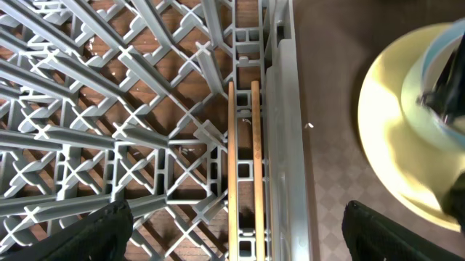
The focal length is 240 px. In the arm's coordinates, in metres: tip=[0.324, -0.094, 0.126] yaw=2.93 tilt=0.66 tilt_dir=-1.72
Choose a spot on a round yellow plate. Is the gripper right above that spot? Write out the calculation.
Round yellow plate: at (417, 170)
Going straight down, the gripper lands at: (238, 195)
Gap right in the picture ≈ 0.166 m
Gap up in the picture ≈ 0.023 m
Picture right, in the arm's axes = (cos(yaw), sin(yaw)) = (cos(2.93), sin(2.93)) = (-0.978, 0.210)
Picture up, in the arm's axes = (-sin(yaw), cos(yaw)) = (-0.210, -0.978)
Move = gap right × picture right + gap up × picture up = 0.166 × (-0.978, 0.210) + 0.023 × (-0.210, -0.978) = (-0.167, 0.012) m
Target = tip + move = (0.324, -0.094) + (-0.167, 0.012) = (0.157, -0.082) m
Length of the move = √((-0.167)² + 0.012²) = 0.167 m
Lined up (within 0.02 m)? 0.167 ≥ 0.02, so no
